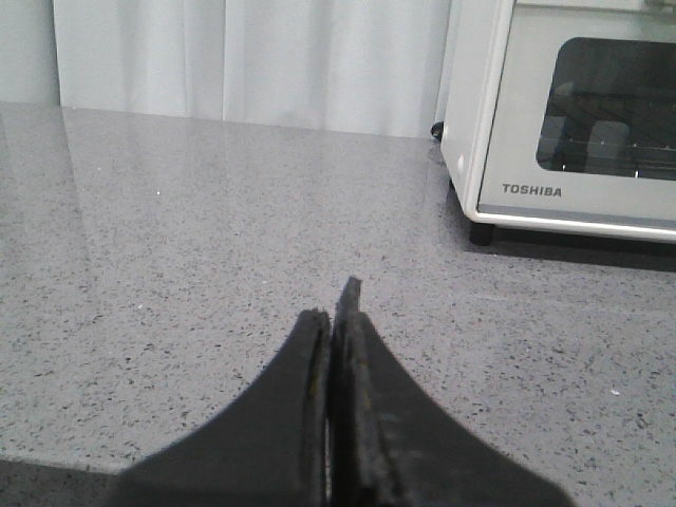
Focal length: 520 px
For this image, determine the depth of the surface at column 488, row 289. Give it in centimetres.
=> 34.0 cm
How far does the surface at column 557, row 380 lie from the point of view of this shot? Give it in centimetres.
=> 25.7 cm
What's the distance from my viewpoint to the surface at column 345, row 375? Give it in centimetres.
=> 9.8 cm
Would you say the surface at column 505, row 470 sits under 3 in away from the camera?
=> yes
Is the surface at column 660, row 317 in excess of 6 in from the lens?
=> yes
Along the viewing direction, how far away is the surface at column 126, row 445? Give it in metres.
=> 0.206 m
